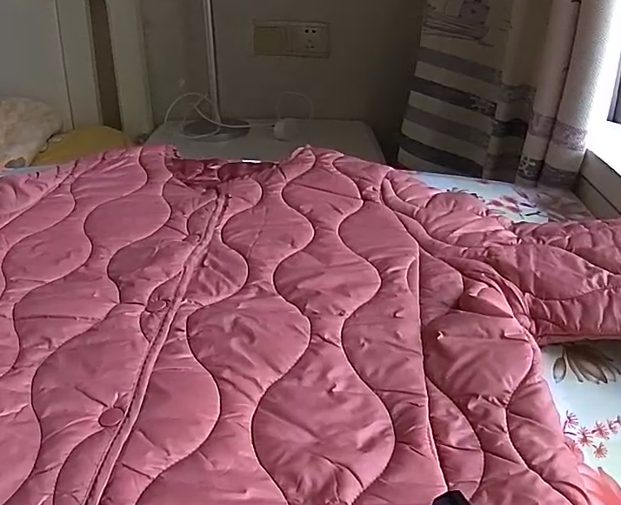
farther from camera: pixel column 109, row 352 than pixel column 438, row 105? (yes/no)
no
At which pixel can you see a pink quilted coat, and how far away, in inches? Write NOT_FOUND for anything that's not in the picture.
column 200, row 405, 9.9in
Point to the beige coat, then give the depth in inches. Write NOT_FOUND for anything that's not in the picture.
NOT_FOUND
What's the distance from my viewpoint to pixel column 198, row 393 (inches)? Leave out the unit.
10.2
